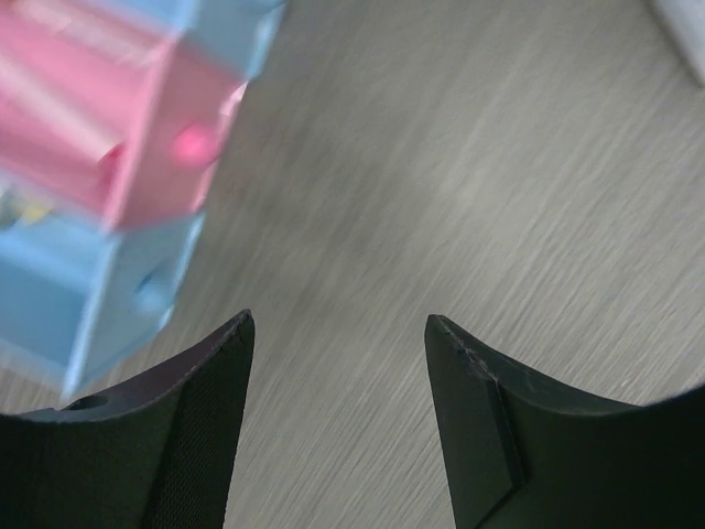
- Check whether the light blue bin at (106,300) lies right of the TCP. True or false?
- False.
